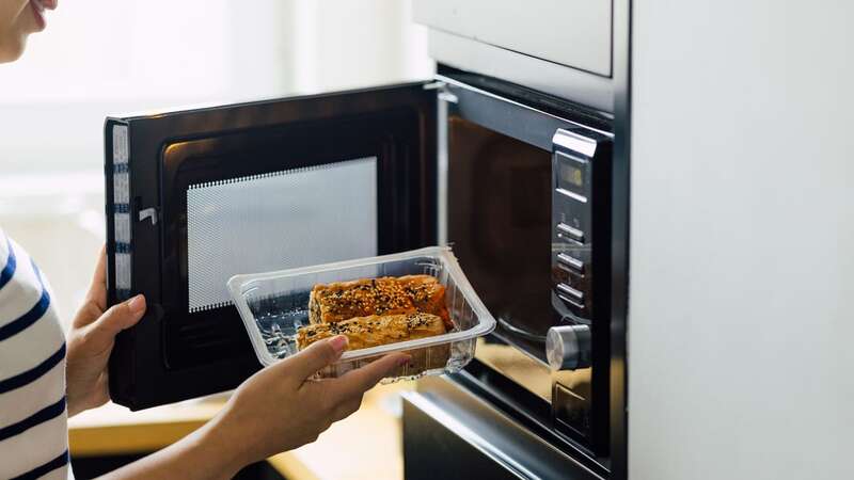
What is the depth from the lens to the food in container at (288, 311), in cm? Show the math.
Edges: (249, 339), (484, 304)
True span parallel to the image plane ~ 21.9 cm
Span in the image = sqrt((484 - 249)**2 + (339 - 304)**2) = 238 px
Focal length ~ 2080 px
Distance = focal length * true span / span in the image = 2080 * 21.9 / 238 = 191.4 cm
